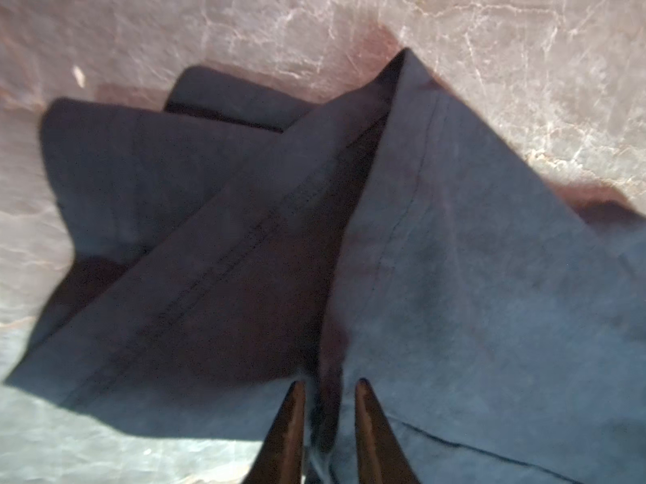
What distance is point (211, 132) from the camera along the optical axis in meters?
0.10

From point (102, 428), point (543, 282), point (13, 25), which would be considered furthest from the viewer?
point (543, 282)

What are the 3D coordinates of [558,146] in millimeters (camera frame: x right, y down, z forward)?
(135, -51, 152)

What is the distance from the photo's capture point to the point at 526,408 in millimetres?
148

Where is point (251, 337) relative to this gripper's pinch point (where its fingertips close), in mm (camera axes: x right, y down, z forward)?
(-30, -14, 17)

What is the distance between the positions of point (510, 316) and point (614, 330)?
0.262 ft

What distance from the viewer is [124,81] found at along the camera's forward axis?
98 millimetres

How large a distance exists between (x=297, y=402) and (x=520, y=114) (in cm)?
16.8

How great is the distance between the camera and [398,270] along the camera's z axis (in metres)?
0.12

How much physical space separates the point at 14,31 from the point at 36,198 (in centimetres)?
4.9

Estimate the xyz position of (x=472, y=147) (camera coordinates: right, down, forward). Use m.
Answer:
(0.073, -0.043, 0.131)

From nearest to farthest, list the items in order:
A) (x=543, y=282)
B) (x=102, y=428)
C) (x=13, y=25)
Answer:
(x=13, y=25) < (x=102, y=428) < (x=543, y=282)

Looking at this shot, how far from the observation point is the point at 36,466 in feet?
0.38

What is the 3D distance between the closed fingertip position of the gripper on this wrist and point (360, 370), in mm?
34

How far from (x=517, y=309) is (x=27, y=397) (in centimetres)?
22.3

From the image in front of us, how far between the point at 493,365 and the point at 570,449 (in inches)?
3.63

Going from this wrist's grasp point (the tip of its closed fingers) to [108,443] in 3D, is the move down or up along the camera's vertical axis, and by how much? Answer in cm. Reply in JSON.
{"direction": "down", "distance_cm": 3.2}

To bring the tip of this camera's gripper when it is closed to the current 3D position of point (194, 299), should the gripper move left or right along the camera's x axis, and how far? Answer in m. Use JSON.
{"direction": "left", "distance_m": 0.050}

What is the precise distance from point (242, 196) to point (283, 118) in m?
0.03

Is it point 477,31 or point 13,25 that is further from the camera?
point 477,31

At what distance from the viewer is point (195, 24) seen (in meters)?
0.10

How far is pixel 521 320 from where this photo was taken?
14.3 centimetres

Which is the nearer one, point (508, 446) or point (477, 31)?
point (477, 31)

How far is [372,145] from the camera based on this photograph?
0.11m

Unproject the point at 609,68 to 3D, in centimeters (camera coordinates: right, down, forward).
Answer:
(16.4, -9.3, 15.1)

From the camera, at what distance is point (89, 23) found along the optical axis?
9.3 cm

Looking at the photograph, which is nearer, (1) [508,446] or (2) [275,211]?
(2) [275,211]
